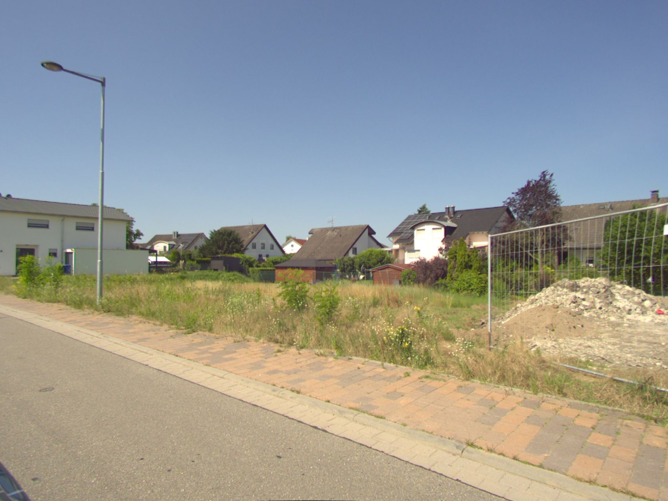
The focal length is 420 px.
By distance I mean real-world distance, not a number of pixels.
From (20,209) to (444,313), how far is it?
38.3 metres

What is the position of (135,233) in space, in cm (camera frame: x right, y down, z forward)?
(-3626, -301, 7418)

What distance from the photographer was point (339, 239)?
7297cm

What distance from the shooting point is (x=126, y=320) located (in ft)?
31.4

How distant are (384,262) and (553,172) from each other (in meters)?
17.3

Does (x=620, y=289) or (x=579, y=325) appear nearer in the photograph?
(x=579, y=325)

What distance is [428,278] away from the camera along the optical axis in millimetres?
37059

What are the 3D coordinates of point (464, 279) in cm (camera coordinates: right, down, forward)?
(974, 214, 3164)

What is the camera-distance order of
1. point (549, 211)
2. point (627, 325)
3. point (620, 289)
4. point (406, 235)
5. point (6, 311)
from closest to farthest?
point (627, 325)
point (6, 311)
point (620, 289)
point (549, 211)
point (406, 235)

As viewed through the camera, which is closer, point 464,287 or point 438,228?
point 464,287

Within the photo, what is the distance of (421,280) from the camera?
1400 inches

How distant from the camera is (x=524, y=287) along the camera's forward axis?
33.2 m

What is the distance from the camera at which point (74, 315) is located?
10177 millimetres

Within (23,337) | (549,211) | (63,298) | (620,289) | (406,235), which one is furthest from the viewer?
(406,235)

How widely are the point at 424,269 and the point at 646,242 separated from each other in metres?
15.2

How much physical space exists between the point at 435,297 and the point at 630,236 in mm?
12054

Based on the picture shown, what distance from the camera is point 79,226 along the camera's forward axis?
39786 mm

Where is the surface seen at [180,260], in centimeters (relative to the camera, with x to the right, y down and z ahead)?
(-2515, 162, 6703)

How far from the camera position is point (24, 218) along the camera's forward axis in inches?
1421

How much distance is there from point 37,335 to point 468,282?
2846 centimetres

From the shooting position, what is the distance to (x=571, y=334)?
29.3 feet

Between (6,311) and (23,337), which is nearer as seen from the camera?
(23,337)

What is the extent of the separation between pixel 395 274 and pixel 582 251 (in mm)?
23187
